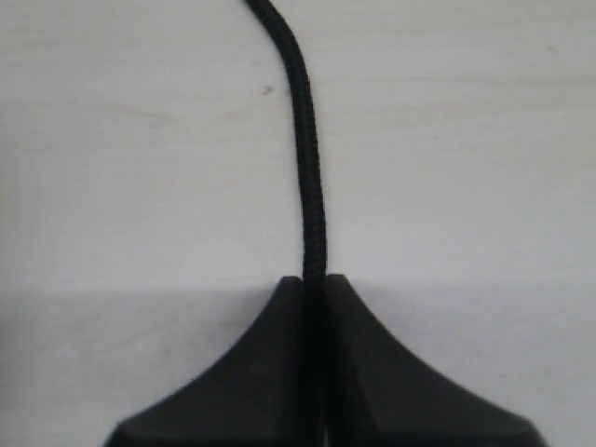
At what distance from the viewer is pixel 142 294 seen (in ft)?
0.42

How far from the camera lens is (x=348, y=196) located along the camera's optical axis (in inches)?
5.28

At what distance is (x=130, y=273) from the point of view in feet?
0.42

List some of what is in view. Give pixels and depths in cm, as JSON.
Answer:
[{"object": "bare desk", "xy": [466, 139], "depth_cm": 13.8}]

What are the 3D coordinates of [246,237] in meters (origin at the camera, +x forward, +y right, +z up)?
(0.132, -0.015, -0.009)

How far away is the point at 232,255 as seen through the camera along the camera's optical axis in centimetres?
13.0

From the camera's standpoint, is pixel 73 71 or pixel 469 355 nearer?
pixel 469 355

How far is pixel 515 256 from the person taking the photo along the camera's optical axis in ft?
0.42

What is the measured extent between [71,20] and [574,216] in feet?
0.55

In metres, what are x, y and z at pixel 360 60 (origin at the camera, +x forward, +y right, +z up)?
(0.147, 0.020, 0.046)

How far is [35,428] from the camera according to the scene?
119 mm

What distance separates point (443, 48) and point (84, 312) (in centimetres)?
13.3

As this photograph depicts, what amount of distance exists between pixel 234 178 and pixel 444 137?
64 mm

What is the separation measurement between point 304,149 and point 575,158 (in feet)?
0.26

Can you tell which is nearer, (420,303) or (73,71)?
(420,303)

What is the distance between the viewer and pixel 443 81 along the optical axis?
0.14 metres

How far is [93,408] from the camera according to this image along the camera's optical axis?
12.0 cm
